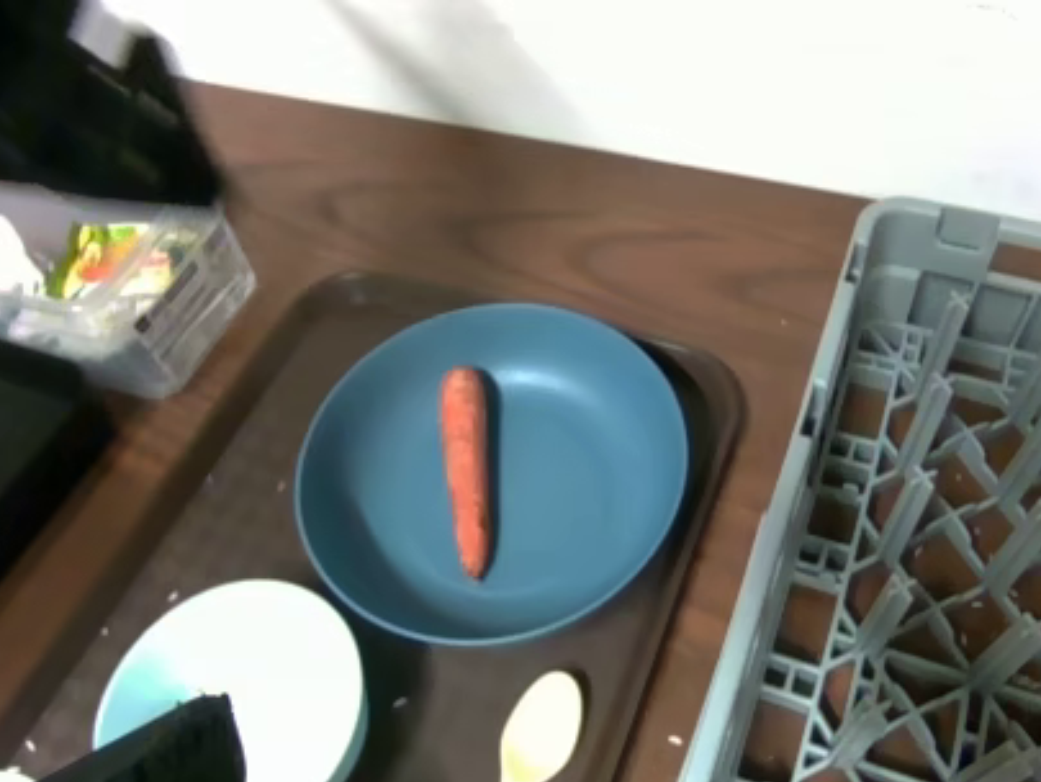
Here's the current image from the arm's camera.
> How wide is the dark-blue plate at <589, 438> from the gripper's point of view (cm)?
20.2 cm
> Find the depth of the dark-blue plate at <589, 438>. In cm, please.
48.5 cm
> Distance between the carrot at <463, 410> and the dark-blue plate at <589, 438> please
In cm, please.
7.3 cm
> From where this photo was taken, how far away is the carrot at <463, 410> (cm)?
47.4 cm
